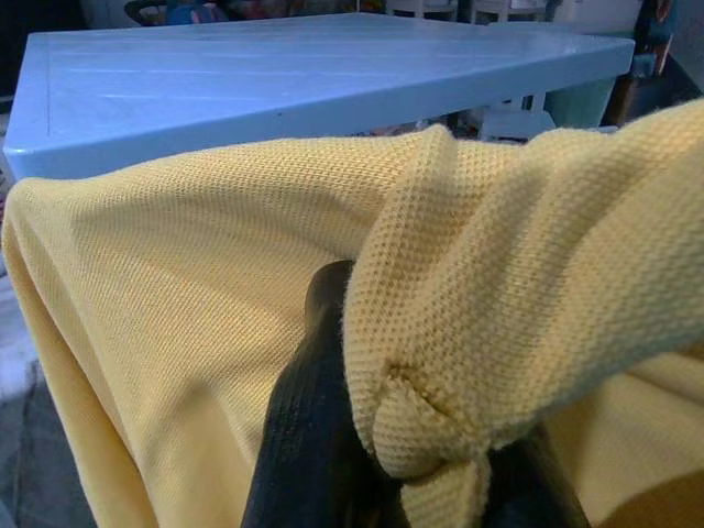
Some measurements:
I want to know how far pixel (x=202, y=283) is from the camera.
0.109m
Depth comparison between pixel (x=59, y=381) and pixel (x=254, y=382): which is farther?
pixel (x=59, y=381)
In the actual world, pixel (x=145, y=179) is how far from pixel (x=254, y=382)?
0.054m
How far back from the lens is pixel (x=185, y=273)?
0.109m
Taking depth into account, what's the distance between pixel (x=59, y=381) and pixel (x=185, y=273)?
0.074m
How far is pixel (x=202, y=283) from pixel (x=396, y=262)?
0.066m
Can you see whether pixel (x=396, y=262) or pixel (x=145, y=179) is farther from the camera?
pixel (x=145, y=179)
